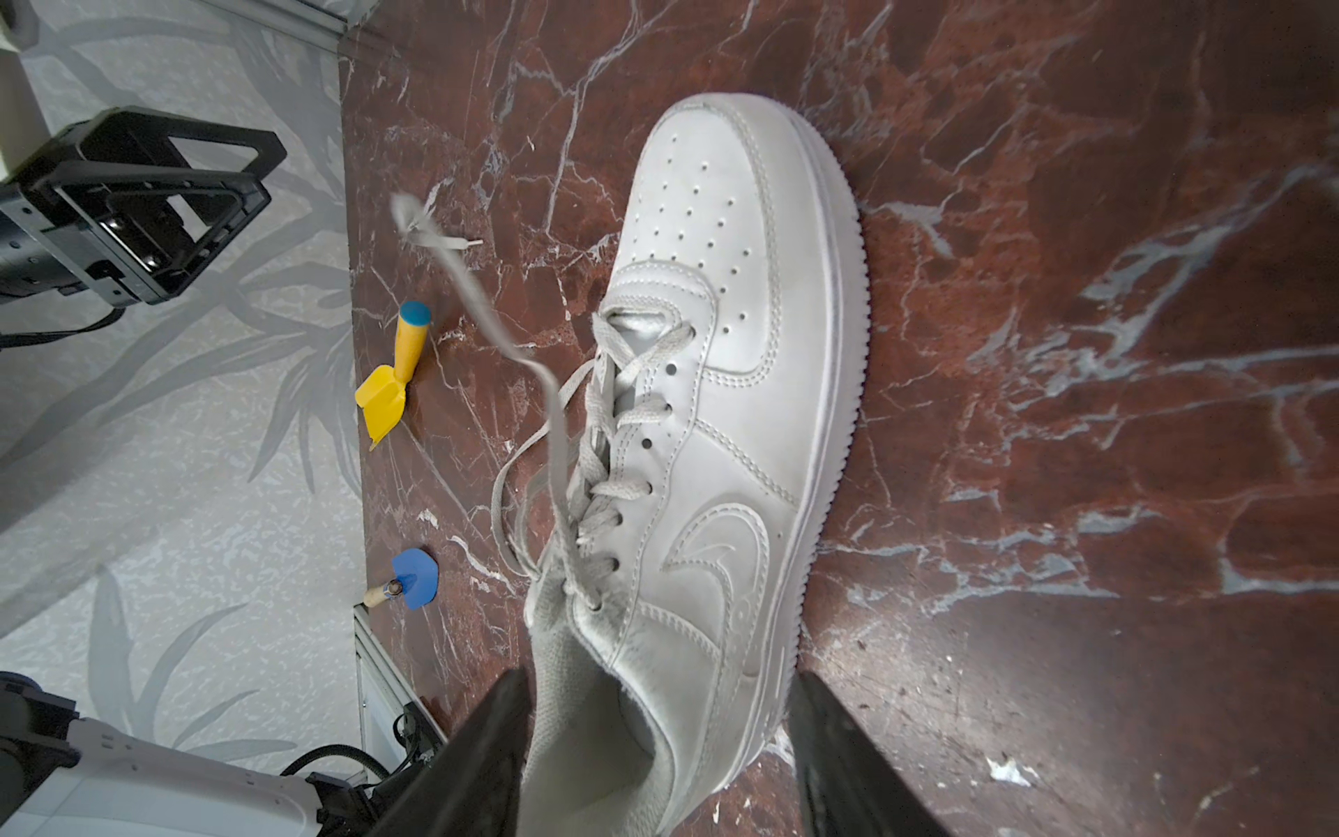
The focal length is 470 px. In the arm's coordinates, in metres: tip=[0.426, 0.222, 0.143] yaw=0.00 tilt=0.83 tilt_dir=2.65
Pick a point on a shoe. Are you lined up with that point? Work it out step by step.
Shoe: at (722, 376)
Spot straight below the gripper: (874, 526)
Gap right in the picture: about -0.033 m
Gap up in the picture: about 0.057 m
Picture right, in the arm's axes = (cos(yaw), sin(yaw)) = (cos(0.00), sin(0.00)) = (1.000, 0.000)
Picture up, in the arm's axes = (-sin(yaw), cos(yaw)) = (0.000, 1.000)
Move = gap right * picture right + gap up * picture up = -0.033 * (1.000, 0.000) + 0.057 * (0.000, 1.000) = (-0.033, 0.057) m
New position = tip + move = (0.426, 0.222) + (-0.033, 0.057) = (0.393, 0.279) m
Distance to move = sqrt((-0.033)^2 + 0.057^2) = 0.066 m
Lined up (within 0.02 m)? 0.066 >= 0.02, so no
